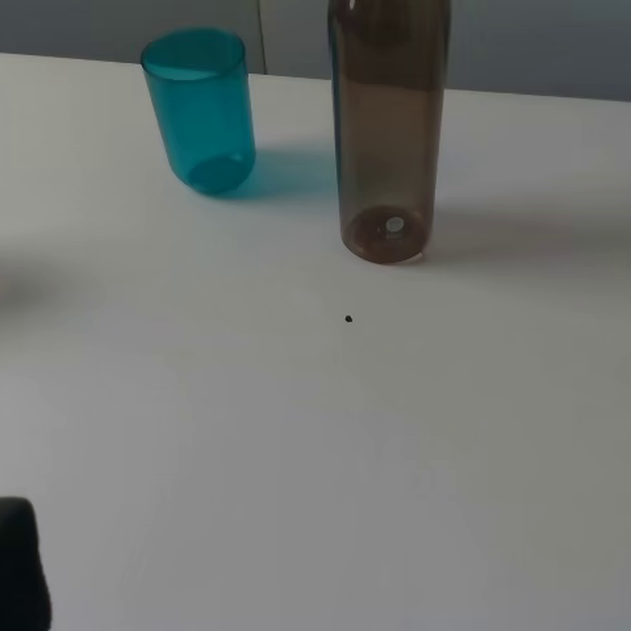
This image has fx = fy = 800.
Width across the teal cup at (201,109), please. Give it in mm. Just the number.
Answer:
64
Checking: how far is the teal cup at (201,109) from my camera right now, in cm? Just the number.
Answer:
53.7
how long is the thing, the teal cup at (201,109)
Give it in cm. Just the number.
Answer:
11.4
